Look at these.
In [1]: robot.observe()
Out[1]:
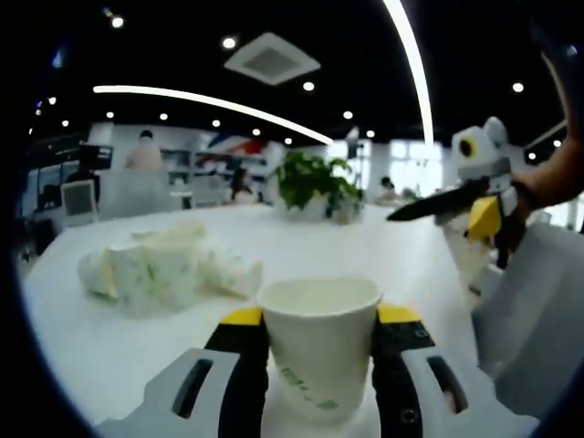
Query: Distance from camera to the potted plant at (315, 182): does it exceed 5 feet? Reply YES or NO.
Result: NO
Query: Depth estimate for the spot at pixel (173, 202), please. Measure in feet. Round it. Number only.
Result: 7
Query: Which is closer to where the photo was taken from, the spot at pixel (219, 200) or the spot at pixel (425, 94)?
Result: spot at pixel (425, 94)
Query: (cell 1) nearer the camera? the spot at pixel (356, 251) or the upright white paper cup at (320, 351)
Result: upright white paper cup at (320, 351)
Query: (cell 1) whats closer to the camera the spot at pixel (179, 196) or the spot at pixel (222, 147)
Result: spot at pixel (179, 196)
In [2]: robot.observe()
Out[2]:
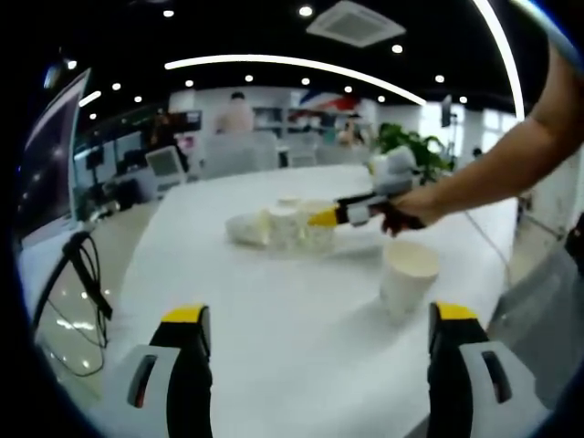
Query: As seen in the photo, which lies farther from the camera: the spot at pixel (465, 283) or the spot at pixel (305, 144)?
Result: spot at pixel (305, 144)
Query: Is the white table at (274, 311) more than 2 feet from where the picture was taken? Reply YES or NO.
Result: NO
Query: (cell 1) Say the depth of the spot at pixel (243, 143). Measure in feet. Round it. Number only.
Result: 18
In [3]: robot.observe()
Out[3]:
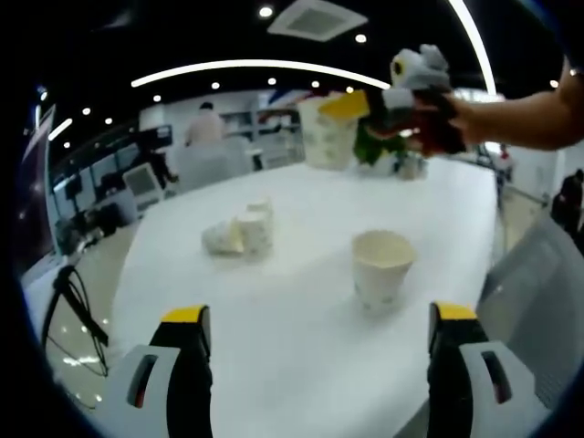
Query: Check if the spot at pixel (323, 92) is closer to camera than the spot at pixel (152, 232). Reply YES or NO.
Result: NO
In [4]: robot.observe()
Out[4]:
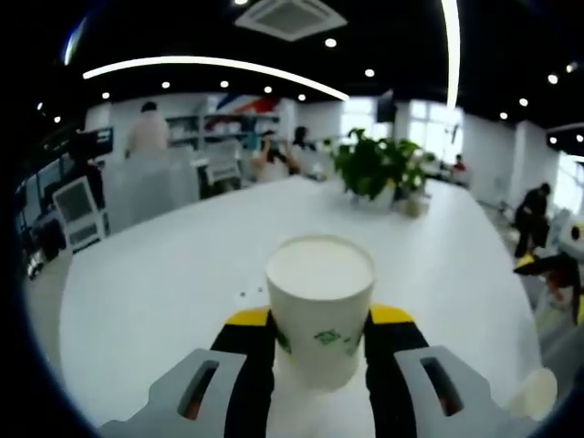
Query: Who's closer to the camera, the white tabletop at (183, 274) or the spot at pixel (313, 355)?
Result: spot at pixel (313, 355)
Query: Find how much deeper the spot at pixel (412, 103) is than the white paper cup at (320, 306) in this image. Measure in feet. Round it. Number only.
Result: 13
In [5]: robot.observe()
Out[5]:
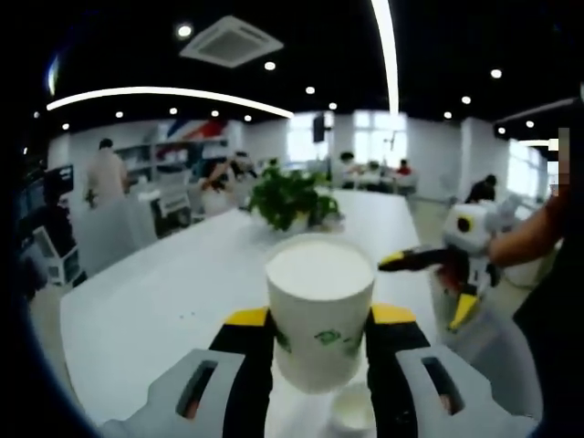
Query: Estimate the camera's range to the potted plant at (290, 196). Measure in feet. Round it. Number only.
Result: 2
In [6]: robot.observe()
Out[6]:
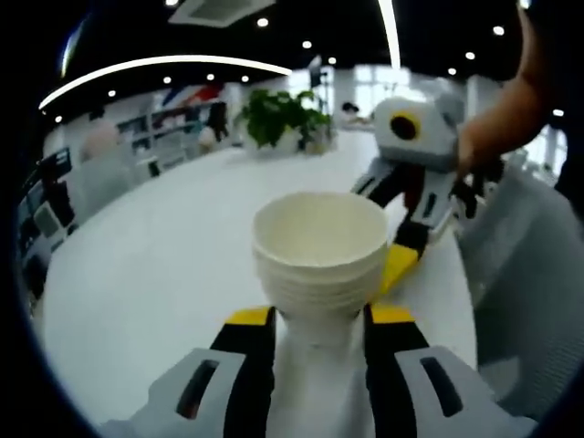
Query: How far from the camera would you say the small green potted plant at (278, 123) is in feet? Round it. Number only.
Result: 2
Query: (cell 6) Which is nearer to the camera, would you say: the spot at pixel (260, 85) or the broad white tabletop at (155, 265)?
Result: broad white tabletop at (155, 265)
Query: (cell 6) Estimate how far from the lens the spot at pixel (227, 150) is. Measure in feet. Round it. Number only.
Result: 4
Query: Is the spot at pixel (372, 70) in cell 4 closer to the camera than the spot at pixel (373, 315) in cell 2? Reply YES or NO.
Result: NO
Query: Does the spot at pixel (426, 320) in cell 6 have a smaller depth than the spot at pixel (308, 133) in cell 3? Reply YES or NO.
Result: YES
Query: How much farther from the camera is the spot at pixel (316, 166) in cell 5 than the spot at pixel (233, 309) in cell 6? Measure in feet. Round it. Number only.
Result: 17
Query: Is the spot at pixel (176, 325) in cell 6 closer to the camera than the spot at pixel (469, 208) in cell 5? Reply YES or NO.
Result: YES
